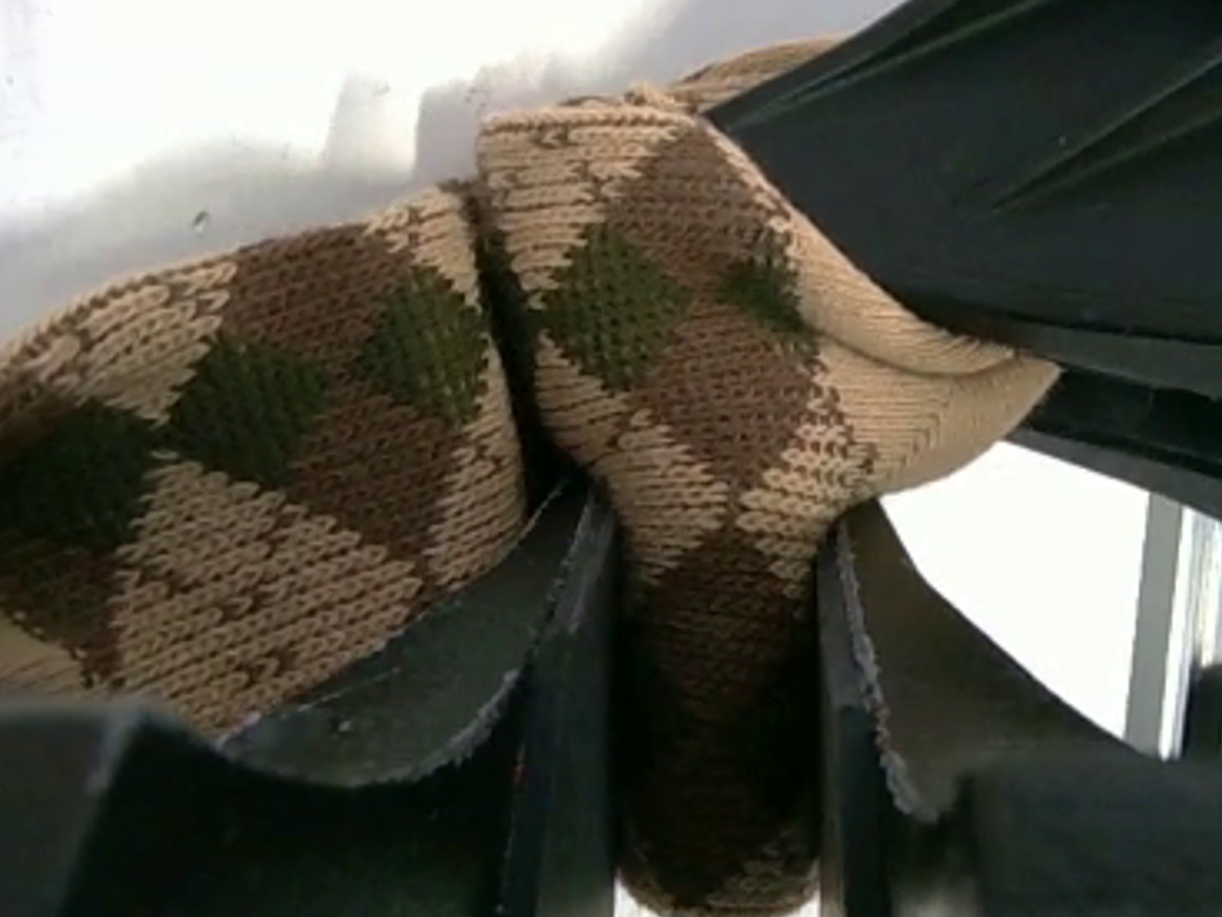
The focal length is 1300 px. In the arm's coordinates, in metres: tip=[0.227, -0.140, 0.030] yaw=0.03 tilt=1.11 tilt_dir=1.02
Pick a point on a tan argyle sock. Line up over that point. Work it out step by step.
Tan argyle sock: pixel (184, 500)
Spot straight below the gripper: (588, 471)
Gap right in the image ≈ -0.060 m
Gap up in the image ≈ 0.005 m (measured parallel to the ground, though from here the point appears below the landing spot)
Image right, in the arm's axes = (cos(yaw), sin(yaw)) = (cos(0.03), sin(0.03)) = (1.000, 0.030)
Image up, in the arm's axes = (-sin(yaw), cos(yaw)) = (-0.030, 1.000)
Move = gap right × image right + gap up × image up = -0.060 × (1.000, 0.030) + 0.005 × (-0.030, 1.000) = (-0.060, 0.003) m
Goal = tip + move = (0.227, -0.140) + (-0.060, 0.003) = (0.167, -0.137) m
Length of the move = √((-0.060)² + 0.003²) = 0.060 m
Lined up before moving (within 0.02 m)? 0.060 ≥ 0.02, so no
